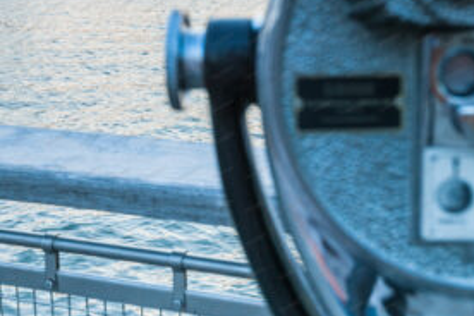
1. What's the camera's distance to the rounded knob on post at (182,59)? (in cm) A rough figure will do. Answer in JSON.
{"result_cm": 92}
